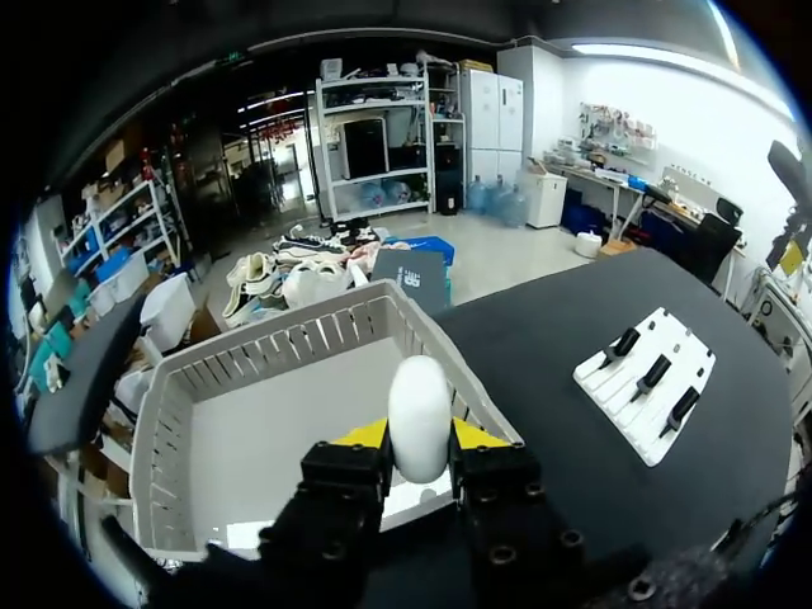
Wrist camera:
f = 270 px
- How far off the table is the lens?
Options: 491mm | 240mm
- 240mm
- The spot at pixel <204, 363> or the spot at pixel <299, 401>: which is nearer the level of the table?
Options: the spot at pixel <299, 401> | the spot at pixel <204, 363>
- the spot at pixel <299, 401>
